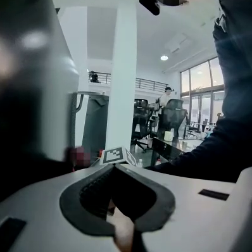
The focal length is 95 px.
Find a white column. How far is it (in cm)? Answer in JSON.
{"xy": [122, 78], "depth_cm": 81.9}
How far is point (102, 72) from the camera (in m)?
6.739
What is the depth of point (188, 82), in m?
5.553
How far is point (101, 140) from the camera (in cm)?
127.6
